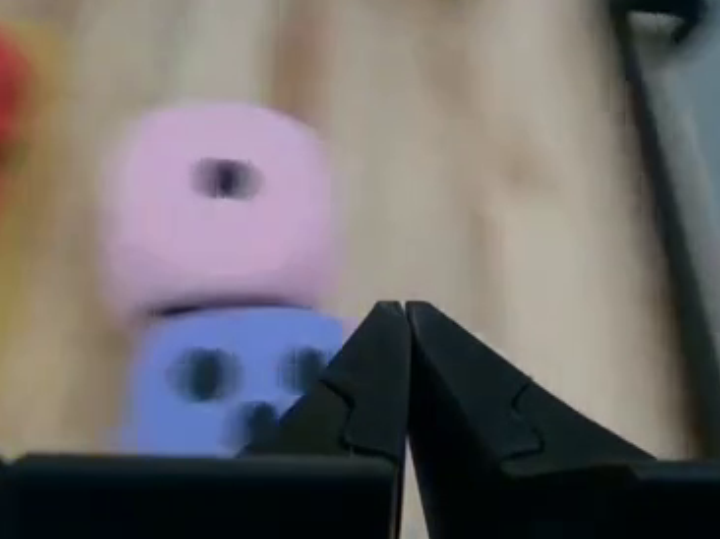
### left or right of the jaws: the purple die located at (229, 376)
Left.

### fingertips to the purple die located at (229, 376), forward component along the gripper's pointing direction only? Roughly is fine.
7 cm.

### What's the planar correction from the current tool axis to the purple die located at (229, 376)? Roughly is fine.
Left 5 cm, down 6 cm.

